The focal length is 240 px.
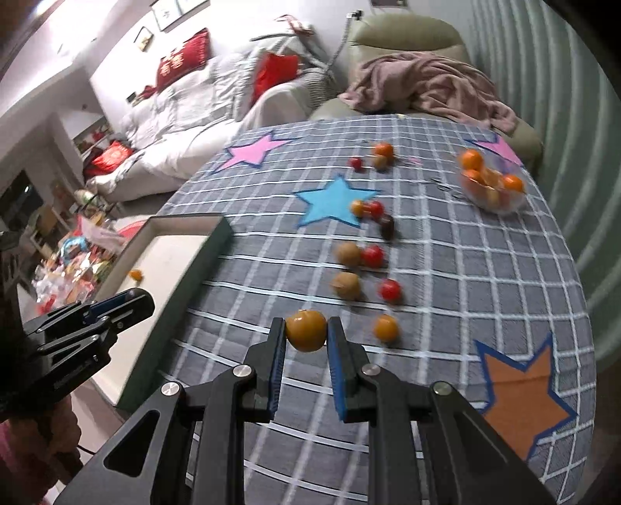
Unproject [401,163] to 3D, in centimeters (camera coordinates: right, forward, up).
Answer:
(16.5, 35.8, 17.4)

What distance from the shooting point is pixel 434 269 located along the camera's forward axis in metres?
0.222

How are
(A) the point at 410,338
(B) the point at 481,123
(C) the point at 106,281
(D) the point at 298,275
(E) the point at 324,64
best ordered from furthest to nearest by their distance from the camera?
(E) the point at 324,64, (B) the point at 481,123, (C) the point at 106,281, (D) the point at 298,275, (A) the point at 410,338

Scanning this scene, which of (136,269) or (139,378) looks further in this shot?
(136,269)

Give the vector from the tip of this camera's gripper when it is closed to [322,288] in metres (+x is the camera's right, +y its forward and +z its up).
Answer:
(0.017, 0.113, 0.013)

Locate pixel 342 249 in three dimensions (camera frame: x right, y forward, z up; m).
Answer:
(0.039, 0.242, 0.016)

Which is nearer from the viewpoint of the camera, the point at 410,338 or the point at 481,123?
the point at 410,338

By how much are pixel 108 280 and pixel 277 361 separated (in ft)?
1.306

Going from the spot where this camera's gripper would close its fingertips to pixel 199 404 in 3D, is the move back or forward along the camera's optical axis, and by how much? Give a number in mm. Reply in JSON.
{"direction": "back", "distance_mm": 66}

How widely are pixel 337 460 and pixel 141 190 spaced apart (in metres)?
2.228

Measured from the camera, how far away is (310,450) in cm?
14.7

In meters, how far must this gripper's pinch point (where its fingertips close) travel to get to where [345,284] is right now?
0.095

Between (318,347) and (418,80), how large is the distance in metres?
1.022

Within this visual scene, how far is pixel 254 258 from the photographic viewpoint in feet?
0.957

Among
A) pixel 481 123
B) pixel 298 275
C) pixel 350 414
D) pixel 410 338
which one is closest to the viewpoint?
pixel 350 414

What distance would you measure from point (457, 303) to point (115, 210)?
3343 millimetres

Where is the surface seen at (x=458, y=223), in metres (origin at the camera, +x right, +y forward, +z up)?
(0.193, 0.252, 0.053)

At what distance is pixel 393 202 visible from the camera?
0.300 m

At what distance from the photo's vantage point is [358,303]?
22.2 cm

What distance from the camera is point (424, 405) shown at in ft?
0.202

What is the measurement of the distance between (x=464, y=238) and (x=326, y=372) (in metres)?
0.215

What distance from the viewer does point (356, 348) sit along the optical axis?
0.312ft

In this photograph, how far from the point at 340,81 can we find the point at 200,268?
1558mm

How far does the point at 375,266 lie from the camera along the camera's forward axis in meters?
0.239

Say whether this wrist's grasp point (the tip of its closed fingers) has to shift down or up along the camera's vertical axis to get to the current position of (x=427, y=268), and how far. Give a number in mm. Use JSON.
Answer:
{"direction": "up", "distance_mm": 33}

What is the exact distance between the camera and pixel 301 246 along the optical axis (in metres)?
0.286

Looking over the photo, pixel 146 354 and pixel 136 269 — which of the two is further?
pixel 136 269
